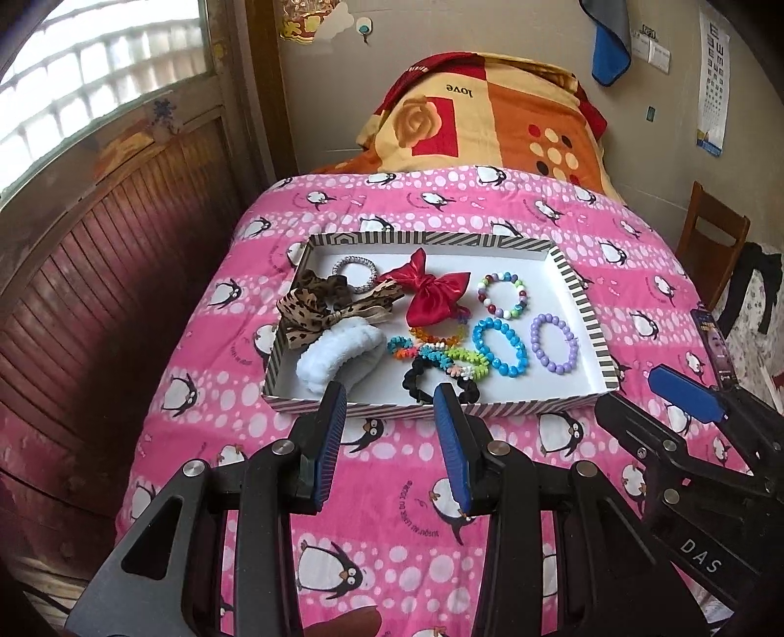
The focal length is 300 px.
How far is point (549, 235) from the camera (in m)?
0.405
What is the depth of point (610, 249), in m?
0.386
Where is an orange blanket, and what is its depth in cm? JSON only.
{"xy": [458, 109], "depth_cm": 48.4}
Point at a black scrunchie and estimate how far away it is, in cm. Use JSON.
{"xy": [469, 394], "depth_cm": 24.8}
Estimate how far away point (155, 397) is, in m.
0.261
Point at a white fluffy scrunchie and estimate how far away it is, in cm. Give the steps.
Location: (352, 339)
Edges: (308, 389), (373, 326)
Apparent size = √((373 − 308)² + (389 − 326)²) = 91 px
True size ≈ 8.1 cm
Depth = focal length × true size ÷ apparent size = 300 × 8.1 ÷ 91 = 26.7 cm
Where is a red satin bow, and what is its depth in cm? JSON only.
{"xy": [434, 304], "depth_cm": 30.0}
